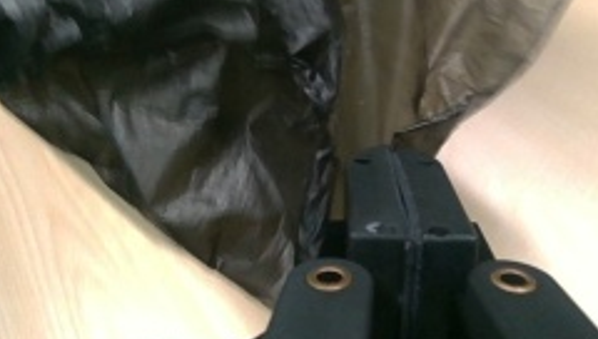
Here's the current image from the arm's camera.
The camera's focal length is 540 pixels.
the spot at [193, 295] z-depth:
254 millimetres
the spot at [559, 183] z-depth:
255 millimetres
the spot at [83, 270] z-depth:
272 millimetres
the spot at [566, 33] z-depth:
311 millimetres
